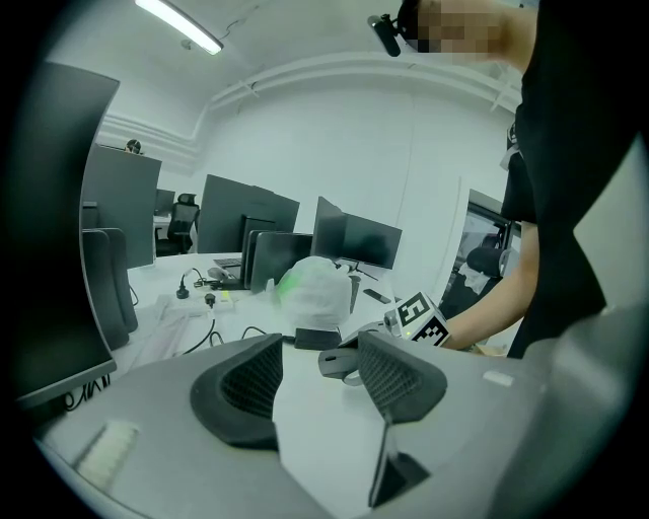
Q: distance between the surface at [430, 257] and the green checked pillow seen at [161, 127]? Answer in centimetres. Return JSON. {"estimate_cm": null}
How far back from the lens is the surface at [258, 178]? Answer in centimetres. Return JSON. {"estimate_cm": 177.9}
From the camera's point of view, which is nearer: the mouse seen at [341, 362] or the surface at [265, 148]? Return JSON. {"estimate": "mouse seen at [341, 362]"}
